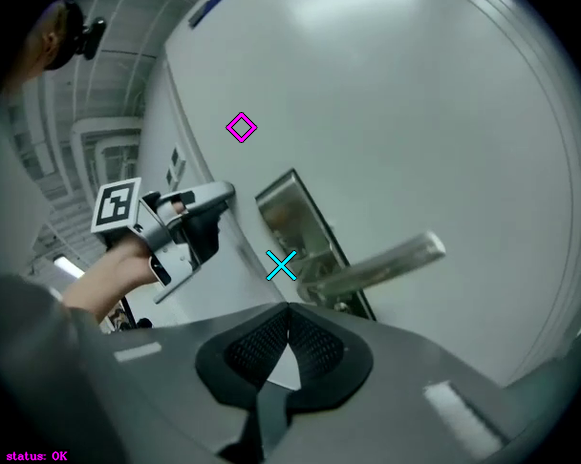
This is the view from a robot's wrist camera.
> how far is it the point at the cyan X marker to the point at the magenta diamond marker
It's about 21.8 centimeters.
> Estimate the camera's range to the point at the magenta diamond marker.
Somewhere near 18.1 centimeters.
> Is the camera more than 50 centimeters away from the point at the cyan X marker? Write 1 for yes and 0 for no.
0
